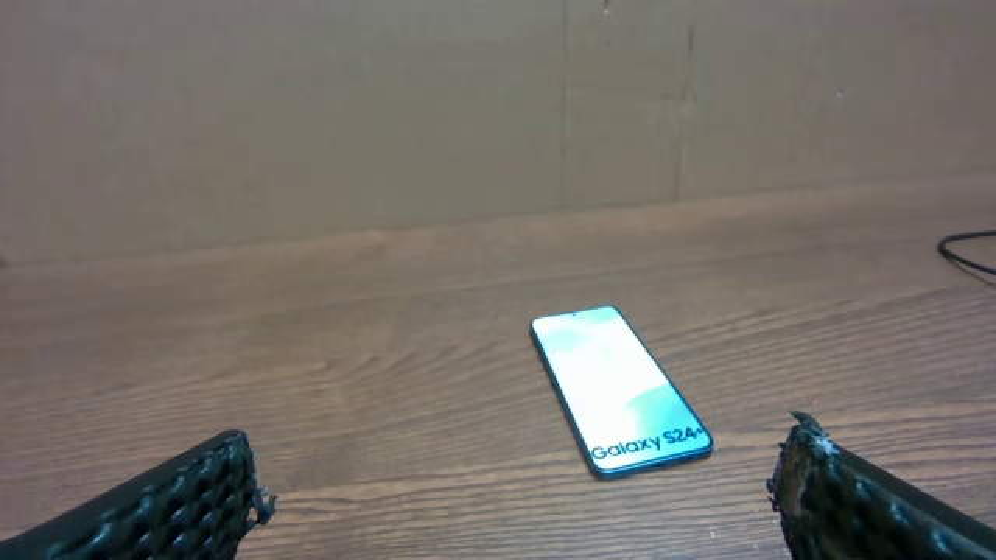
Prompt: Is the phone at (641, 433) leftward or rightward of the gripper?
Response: right

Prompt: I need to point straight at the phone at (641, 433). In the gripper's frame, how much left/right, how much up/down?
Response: right 8.6 cm, down 14.3 cm

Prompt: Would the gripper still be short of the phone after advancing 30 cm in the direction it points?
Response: no

